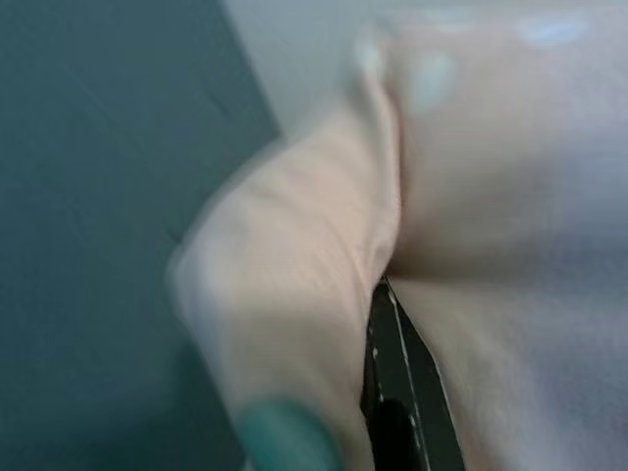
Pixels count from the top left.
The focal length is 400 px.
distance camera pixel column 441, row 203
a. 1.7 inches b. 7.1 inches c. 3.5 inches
c

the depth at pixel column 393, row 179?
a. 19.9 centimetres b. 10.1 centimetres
b

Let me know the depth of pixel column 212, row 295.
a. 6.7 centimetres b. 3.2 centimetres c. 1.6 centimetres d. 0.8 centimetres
a

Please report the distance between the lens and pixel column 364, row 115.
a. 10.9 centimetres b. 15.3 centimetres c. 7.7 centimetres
a

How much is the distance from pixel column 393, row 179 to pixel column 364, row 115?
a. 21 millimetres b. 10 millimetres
a

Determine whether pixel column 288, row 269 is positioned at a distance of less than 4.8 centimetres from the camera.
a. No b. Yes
a

